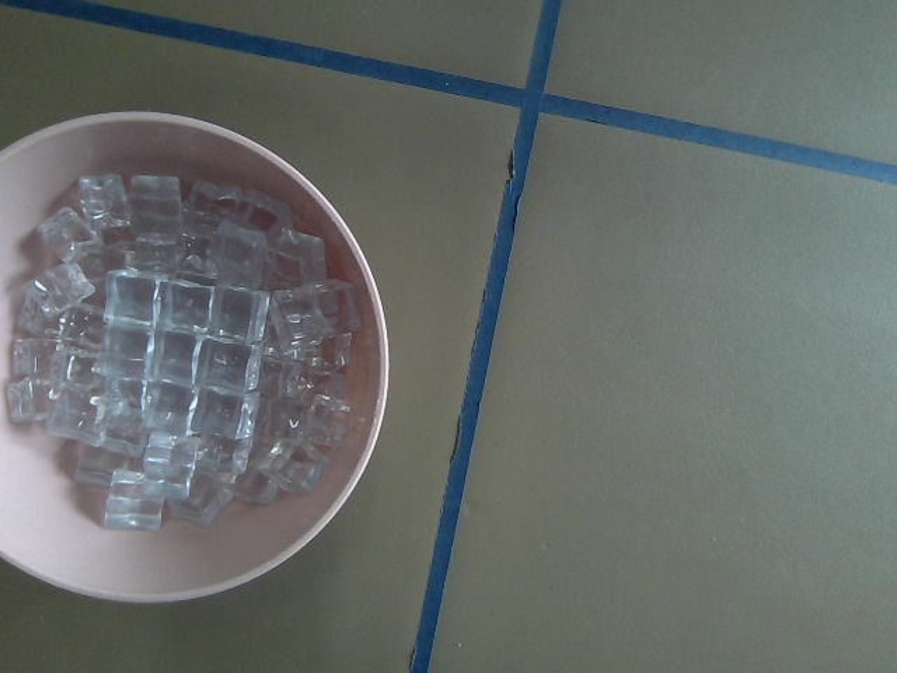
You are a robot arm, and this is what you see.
Input: Tell me if the ice at [135, 501] would slide into a 1 centimeter opening without touching the sides.
Output: no
Input: Estimate how far from the lens the pink bowl at [53, 539] is. (in centimeters)
Output: 28.8
Input: Need depth of the ice at [135, 501] from the camera. (in centimeters)
Output: 31.2
